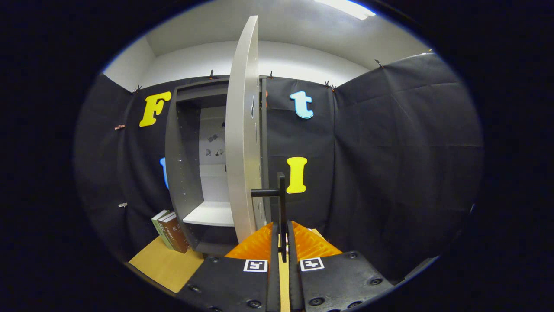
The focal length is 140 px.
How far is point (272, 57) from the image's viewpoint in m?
0.873

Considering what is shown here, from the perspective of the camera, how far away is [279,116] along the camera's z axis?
78.4 centimetres

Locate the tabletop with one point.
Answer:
[162,264]

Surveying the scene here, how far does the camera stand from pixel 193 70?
64.2 cm

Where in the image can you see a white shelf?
(209, 214)

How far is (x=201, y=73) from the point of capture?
66.6cm

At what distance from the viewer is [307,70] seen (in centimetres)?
96.2

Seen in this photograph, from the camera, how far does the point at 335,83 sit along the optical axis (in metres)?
1.042

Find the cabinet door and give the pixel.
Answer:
(242, 130)
